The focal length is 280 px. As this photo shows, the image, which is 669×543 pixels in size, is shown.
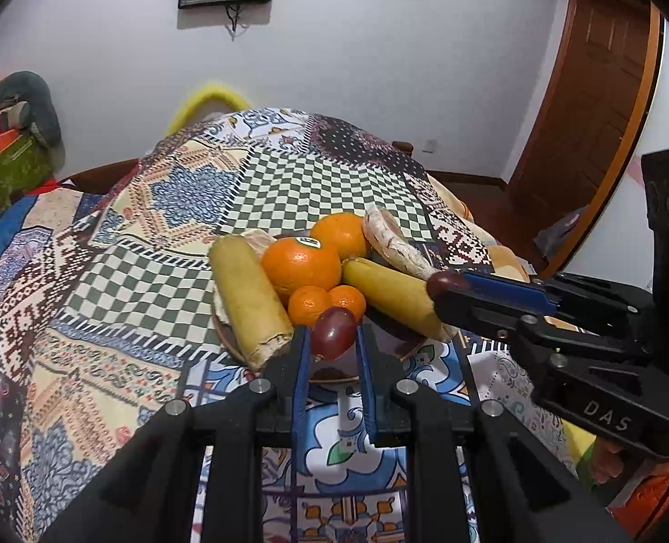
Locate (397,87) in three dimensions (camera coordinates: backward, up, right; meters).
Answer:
(-1.216, 0.966, 0.332)

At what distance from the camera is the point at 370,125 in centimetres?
136.9

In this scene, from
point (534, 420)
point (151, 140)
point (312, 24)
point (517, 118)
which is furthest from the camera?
point (517, 118)

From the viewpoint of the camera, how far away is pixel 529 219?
1695mm

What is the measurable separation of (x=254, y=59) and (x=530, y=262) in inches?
70.73

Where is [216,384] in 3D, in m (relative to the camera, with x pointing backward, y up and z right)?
(-0.174, -0.080, -0.083)

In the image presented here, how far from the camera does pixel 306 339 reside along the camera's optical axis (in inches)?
4.30

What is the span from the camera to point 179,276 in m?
0.245

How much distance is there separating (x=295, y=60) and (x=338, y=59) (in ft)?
0.669

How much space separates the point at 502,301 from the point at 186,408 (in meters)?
0.126

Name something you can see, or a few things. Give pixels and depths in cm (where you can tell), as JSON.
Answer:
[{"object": "dark fruit plate", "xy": [335, 374], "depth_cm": 17.3}, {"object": "red grape", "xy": [333, 332], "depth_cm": 11.6}, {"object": "patchwork cloth", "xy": [189, 205], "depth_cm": 32.2}, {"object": "wooden door", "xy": [595, 91]}]

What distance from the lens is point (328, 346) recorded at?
115 millimetres

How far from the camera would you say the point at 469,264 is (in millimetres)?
312

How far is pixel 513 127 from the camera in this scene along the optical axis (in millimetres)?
1562

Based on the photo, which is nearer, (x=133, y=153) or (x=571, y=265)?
(x=571, y=265)

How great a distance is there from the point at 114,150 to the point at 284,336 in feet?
4.917

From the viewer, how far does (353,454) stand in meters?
0.154

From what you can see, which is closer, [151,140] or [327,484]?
[327,484]
